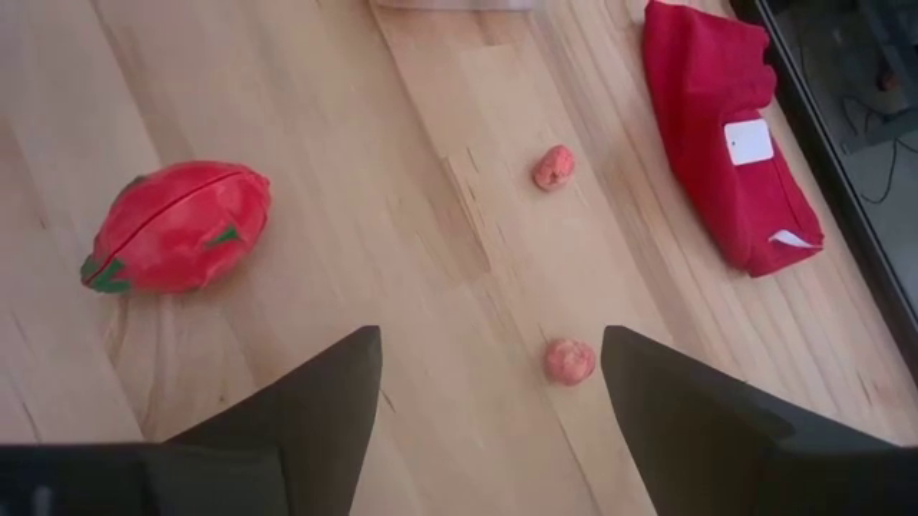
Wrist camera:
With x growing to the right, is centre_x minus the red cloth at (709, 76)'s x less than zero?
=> yes
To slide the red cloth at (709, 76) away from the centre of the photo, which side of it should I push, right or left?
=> left
